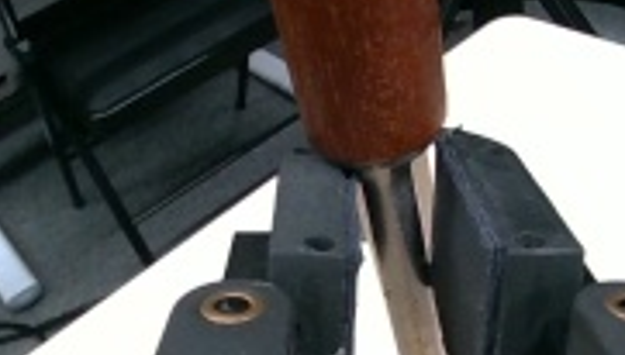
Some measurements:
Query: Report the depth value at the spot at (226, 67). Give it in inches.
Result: 45.5 in
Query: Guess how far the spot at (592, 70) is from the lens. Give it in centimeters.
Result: 54.0 cm
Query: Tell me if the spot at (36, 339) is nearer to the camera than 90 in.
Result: yes
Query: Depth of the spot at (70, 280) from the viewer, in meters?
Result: 1.395 m
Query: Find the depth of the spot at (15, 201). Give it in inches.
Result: 63.6 in
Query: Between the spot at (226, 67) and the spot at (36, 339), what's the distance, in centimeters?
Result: 58.8 cm
